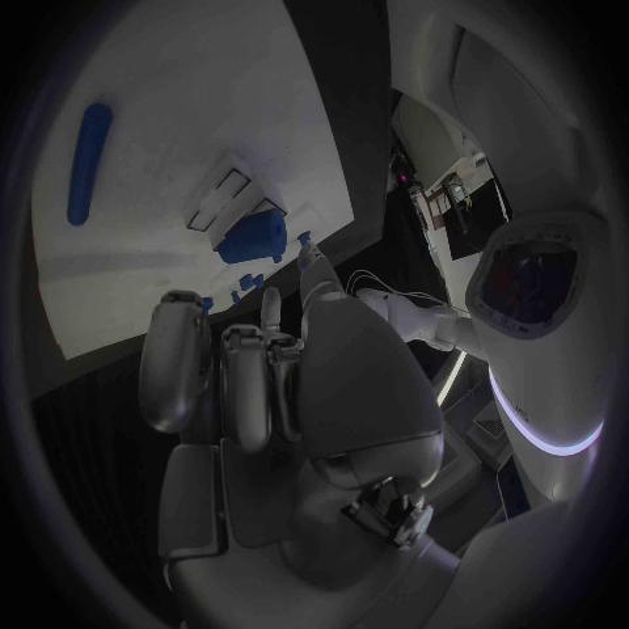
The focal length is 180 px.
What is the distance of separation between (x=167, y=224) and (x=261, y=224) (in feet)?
0.277

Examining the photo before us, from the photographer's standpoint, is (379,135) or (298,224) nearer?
(379,135)

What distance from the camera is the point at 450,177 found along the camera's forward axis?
0.869 m

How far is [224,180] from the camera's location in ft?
0.341

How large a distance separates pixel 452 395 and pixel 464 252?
7.465 ft

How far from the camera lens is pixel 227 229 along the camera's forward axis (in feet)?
0.480

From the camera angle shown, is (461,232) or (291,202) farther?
(461,232)

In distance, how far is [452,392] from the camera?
2242mm

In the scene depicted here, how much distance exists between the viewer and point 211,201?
0.114 m

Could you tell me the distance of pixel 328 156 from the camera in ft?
0.493

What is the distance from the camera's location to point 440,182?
918 millimetres

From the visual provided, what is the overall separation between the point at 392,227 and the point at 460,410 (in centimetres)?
270.3

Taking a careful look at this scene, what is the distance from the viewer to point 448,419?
7.146 ft

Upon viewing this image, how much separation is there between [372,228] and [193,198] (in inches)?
19.68

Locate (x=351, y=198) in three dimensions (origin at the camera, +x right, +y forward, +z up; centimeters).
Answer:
(6.9, 26.6, 15.4)

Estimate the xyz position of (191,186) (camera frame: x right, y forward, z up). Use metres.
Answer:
(-0.086, 0.098, 0.073)

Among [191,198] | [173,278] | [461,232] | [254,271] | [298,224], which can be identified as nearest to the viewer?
[191,198]

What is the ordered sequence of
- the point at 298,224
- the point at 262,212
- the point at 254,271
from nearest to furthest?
the point at 262,212, the point at 298,224, the point at 254,271

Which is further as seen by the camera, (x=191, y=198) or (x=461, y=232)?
(x=461, y=232)

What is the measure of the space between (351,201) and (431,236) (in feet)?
9.174

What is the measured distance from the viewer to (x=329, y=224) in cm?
31.4

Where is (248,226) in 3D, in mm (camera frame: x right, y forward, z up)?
(-53, 139, 60)

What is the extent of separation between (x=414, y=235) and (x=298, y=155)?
1626 mm
